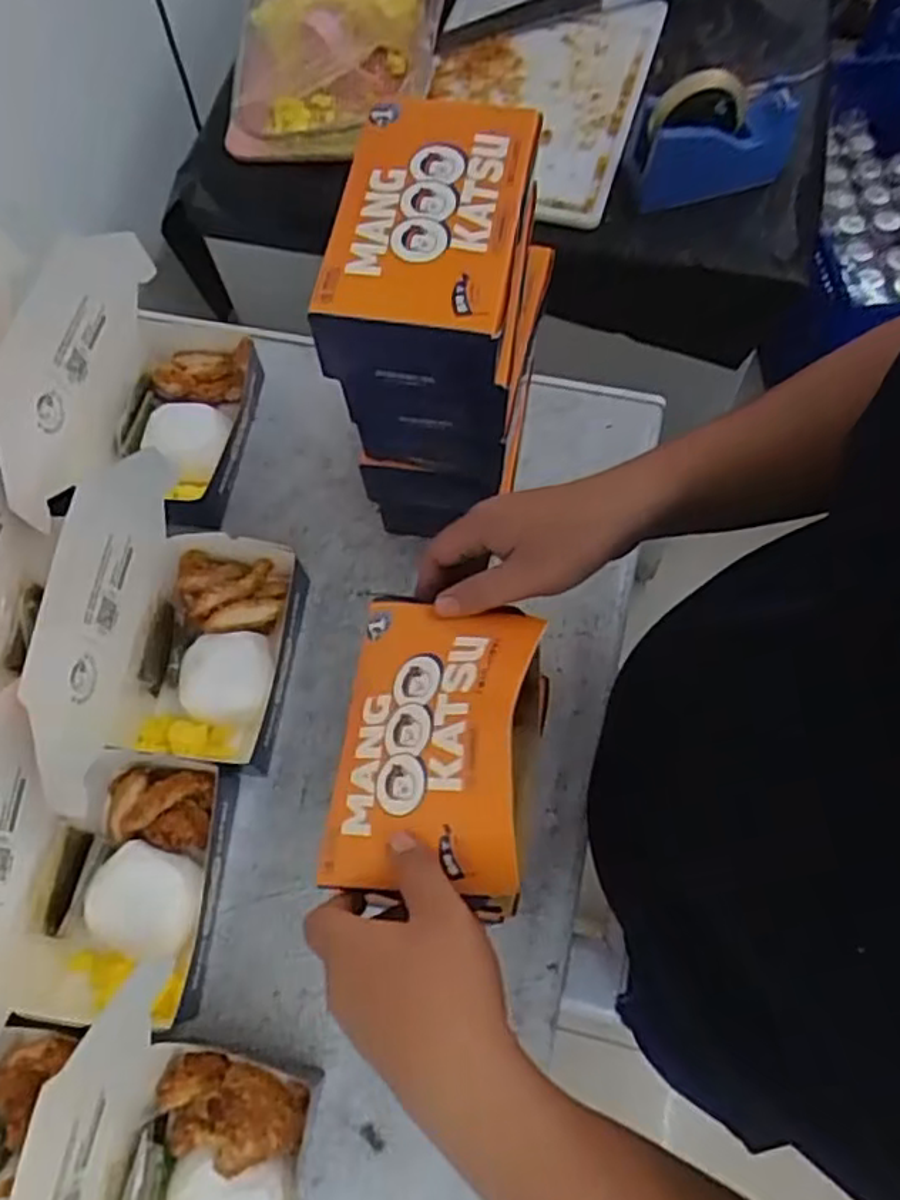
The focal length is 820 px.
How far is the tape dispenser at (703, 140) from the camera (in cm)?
81.9
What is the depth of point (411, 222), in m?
0.481
